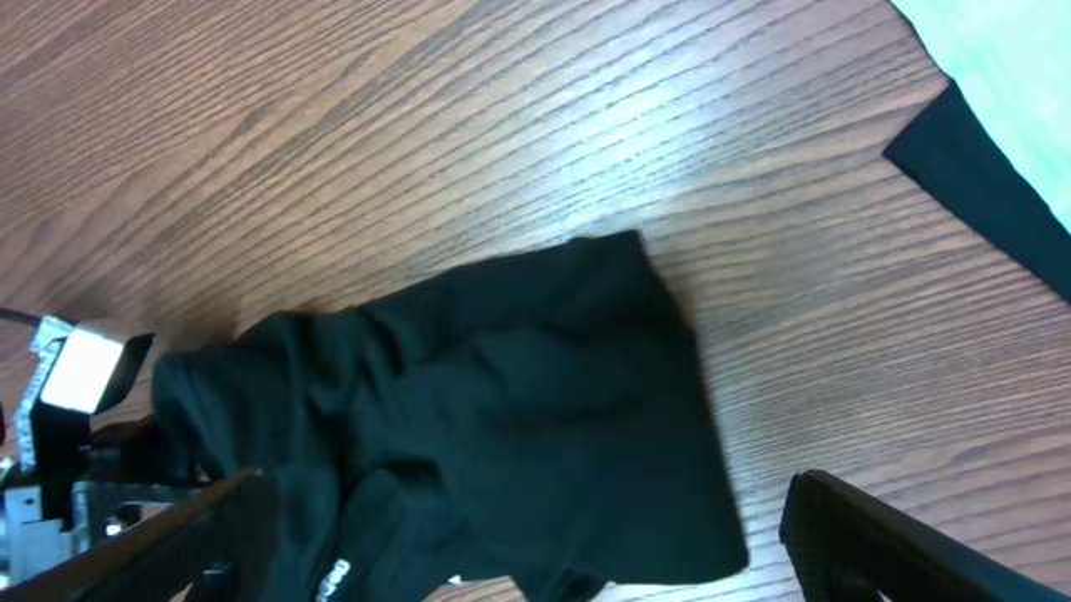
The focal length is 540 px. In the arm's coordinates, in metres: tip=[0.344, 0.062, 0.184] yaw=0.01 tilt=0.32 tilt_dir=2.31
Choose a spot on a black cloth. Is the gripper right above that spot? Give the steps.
Black cloth: at (942, 151)
Where the gripper would land: (610, 301)
Offset right in the picture ≈ 0.140 m
Offset up in the picture ≈ 0.073 m
Picture right, in the arm's axes = (cos(yaw), sin(yaw)) = (cos(0.01), sin(0.01)) = (1.000, 0.010)
Picture up, in the arm's axes = (-sin(yaw), cos(yaw)) = (-0.010, 1.000)
Move = offset right × picture right + offset up × picture up = 0.140 × (1.000, 0.010) + 0.073 × (-0.010, 1.000) = (0.139, 0.074) m
New position = tip + move = (0.344, 0.062) + (0.139, 0.074) = (0.483, 0.136) m
Distance to move = √(0.139² + 0.074²) = 0.157 m
Lined up (within 0.02 m)? 0.157 ≥ 0.02, so no
